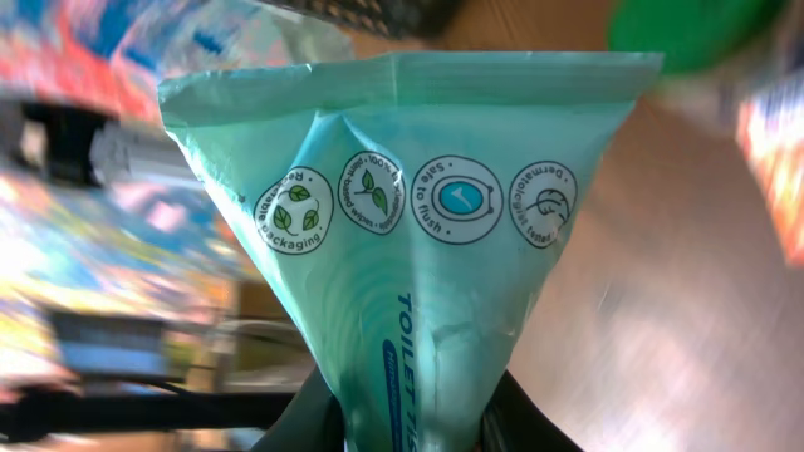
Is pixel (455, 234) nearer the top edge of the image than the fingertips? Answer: Yes.
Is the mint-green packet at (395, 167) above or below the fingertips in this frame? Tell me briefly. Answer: In the frame, the mint-green packet at (395, 167) is above the fingertips.
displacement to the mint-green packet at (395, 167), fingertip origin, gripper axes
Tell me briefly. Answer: 0.0 cm to the left, 5.1 cm up and 0.6 cm back.
